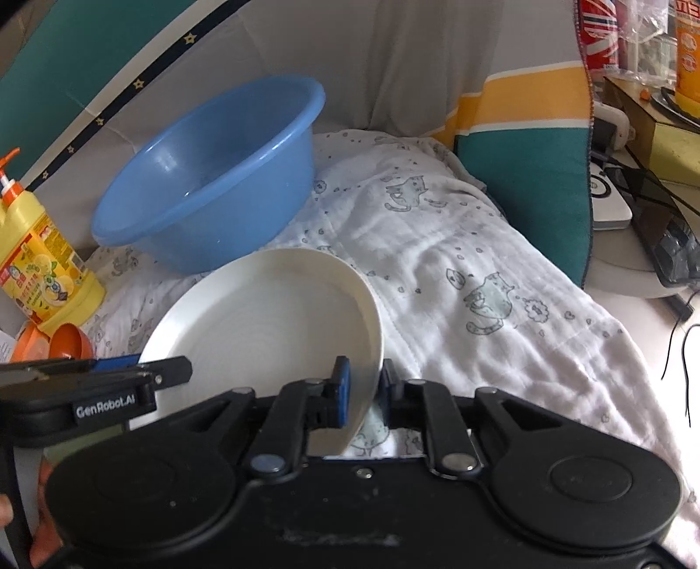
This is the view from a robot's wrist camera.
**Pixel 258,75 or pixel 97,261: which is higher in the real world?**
pixel 258,75

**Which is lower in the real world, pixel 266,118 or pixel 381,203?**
pixel 381,203

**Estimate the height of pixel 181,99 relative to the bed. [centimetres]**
13.8

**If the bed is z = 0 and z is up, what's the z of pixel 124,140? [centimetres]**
13.4

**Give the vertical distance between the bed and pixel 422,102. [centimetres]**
1.7

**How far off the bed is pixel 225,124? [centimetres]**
7.8

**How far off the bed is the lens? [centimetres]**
15.6

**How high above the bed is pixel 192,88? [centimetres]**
14.4

